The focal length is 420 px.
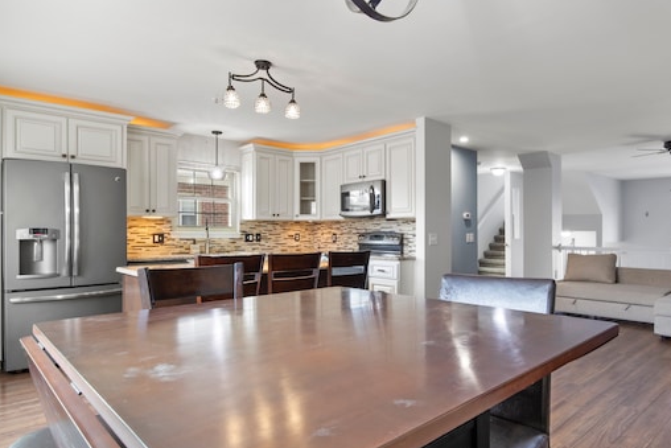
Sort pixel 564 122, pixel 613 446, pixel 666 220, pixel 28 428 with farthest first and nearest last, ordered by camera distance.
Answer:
pixel 666 220, pixel 564 122, pixel 28 428, pixel 613 446

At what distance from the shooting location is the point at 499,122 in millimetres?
4610

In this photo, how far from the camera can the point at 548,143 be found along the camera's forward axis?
5.72 metres

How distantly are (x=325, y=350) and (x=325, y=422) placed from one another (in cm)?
34

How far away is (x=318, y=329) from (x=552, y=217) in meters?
6.26

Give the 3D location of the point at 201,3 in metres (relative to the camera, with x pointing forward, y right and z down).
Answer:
(2.28, -0.71, -1.17)

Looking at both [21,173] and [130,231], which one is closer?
[21,173]

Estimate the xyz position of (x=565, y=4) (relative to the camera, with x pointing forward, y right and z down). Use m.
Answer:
(2.25, 1.25, -1.19)

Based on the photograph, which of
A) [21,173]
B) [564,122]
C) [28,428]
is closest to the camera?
[28,428]

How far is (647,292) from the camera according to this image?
4.69 metres

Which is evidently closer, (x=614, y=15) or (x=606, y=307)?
(x=614, y=15)

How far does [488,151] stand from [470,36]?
3932 mm

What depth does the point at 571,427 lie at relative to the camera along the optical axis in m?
2.27

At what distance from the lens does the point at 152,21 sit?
248cm

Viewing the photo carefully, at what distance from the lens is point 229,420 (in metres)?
0.57

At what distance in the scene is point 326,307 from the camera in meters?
1.45

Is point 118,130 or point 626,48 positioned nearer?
point 626,48

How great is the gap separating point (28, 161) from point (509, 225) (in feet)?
21.2

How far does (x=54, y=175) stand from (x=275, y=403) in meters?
3.84

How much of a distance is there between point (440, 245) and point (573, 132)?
232 centimetres

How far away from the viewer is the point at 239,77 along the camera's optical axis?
10.6 feet

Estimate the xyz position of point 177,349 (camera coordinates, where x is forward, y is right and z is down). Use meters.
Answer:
(0.94, -0.35, 0.28)

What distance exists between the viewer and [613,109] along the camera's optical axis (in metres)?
4.12
